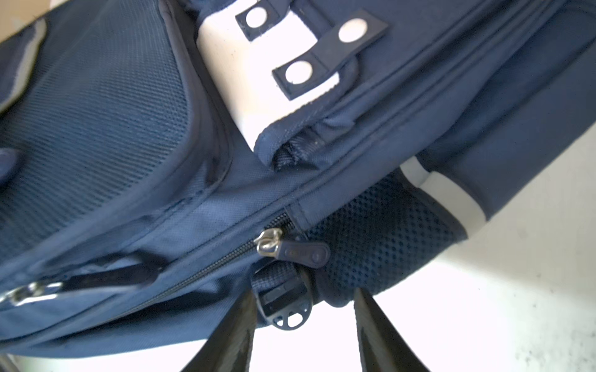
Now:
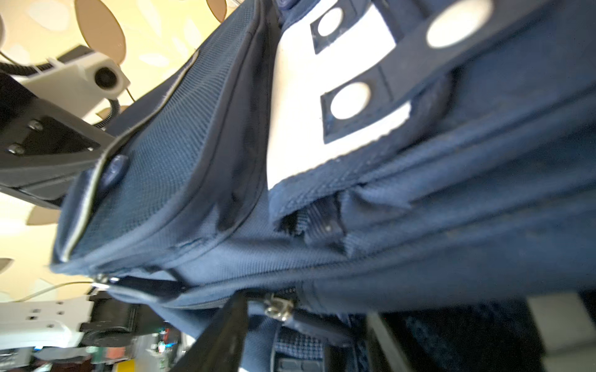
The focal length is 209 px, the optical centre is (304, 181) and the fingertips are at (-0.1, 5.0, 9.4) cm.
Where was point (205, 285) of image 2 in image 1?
[189, 253]
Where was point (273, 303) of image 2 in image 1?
[264, 236]
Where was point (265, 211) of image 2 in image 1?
[245, 160]
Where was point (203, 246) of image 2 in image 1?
[187, 206]
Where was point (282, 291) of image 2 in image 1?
[273, 221]
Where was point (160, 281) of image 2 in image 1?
[125, 269]
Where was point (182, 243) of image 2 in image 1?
[168, 205]
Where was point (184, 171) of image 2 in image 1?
[170, 135]
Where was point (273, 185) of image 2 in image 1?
[261, 130]
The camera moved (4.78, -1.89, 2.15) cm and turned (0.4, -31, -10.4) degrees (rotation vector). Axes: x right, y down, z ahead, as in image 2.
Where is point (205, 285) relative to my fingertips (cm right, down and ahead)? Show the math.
Same point in image 1: (189, 253)
Lens distortion: small
With the camera's turn undone = (189, 253) rotated by (-0.4, 31, 10.4) degrees = (302, 235)
Parallax in x = 302 − 205 = 97 px
Pixels from centre = 302 − 304 = -2 px
Depth = (focal length × move right − pixels from centre × move ahead) ÷ parallax = (209 × 4.78 − (-2) × 2.15) ÷ 97 = (999.02 − (-4.3)) ÷ 97 = 1003.32 ÷ 97 = 10.3 cm
Right of the camera ≈ -4.9 cm
Down from the camera ≈ 4.9 cm
From the fingertips = (right, down, depth) − fingertips = (-4.9, 4.9, 10.3) − (-0.1, 5.0, 9.4) = (-4.8, -0.1, 0.9) cm
If I closed now, would that point be between the fingertips? maybe
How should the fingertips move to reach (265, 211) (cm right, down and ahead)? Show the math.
Same point in image 1: (245, 160)
Lens distortion: small
With the camera's turn undone = (245, 160) rotated by (-0.4, 31, 10.4) degrees = (365, 162)
Parallax in x = 365 − 265 = 100 px
Pixels from centre = 365 − 304 = 61 px
Depth = (focal length × move right − pixels from centre × move ahead) ÷ parallax = (209 × 4.78 − 61 × 2.15) ÷ 100 = (999.02 − 131.15) ÷ 100 = 867.87 ÷ 100 = 8.7 cm
Right of the camera = (x − centre x) × depth ÷ focal length = (265 − 304) × 8.7 ÷ 209 = -1.6 cm
Down from the camera = (y − centre y) × depth ÷ focal length = (211 − 181) × 8.7 ÷ 209 = 1.2 cm
From the fingertips = (right, down, depth) − fingertips = (-1.6, 1.2, 8.7) − (-0.1, 5.0, 9.4) = (-1.5, -3.8, -0.7) cm
If I closed now, would that point be between the fingertips? no
